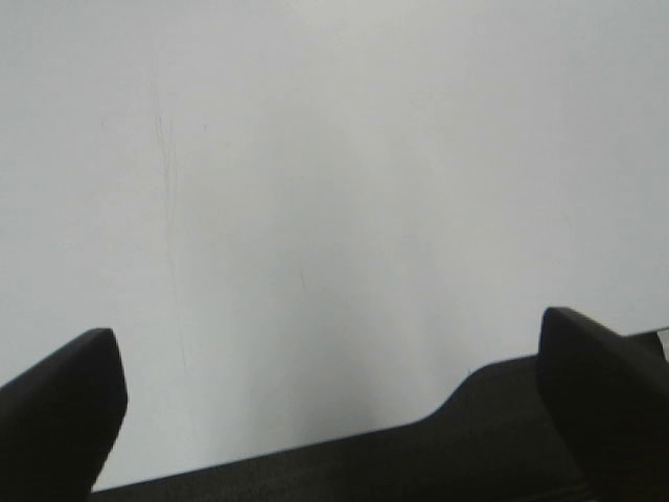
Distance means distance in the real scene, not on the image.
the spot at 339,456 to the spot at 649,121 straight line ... 13 in.
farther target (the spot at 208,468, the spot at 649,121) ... The spot at 649,121.
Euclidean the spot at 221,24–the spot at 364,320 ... 10 in.
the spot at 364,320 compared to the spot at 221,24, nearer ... The spot at 364,320.
